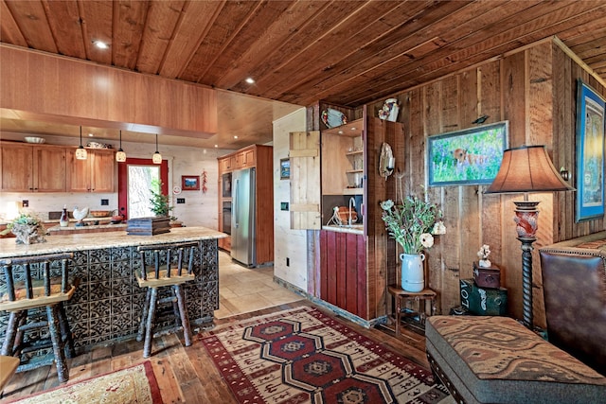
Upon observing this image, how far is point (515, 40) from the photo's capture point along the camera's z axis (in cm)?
219

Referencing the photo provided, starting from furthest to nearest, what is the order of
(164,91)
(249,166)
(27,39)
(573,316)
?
(249,166)
(164,91)
(27,39)
(573,316)

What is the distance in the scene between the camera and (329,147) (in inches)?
138

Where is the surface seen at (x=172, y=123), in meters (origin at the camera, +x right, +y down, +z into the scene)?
(-1.28, -0.77, 2.84)

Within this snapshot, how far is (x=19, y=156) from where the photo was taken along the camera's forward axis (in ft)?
16.5

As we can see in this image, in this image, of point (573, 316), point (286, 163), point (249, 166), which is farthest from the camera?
point (249, 166)

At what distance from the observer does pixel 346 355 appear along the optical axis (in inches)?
92.8

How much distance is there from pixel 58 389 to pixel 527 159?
11.4ft

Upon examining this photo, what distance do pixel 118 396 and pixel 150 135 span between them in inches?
195

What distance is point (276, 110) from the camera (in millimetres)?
3955

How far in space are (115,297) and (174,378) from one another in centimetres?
100

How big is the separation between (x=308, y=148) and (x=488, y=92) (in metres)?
1.85

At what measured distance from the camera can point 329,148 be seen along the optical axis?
3.50 m

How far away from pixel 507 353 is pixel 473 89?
2160mm

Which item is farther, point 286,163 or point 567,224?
point 286,163

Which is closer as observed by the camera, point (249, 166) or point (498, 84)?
point (498, 84)

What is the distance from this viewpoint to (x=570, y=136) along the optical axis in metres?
2.38

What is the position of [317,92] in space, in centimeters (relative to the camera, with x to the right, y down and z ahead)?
(17, -125, 329)

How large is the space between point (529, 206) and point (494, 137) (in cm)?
73

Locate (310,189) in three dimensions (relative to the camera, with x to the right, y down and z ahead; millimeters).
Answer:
(87, -151, 3533)

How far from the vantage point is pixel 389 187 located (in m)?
3.12

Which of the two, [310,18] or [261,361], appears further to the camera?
[261,361]

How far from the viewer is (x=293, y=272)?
4062 mm
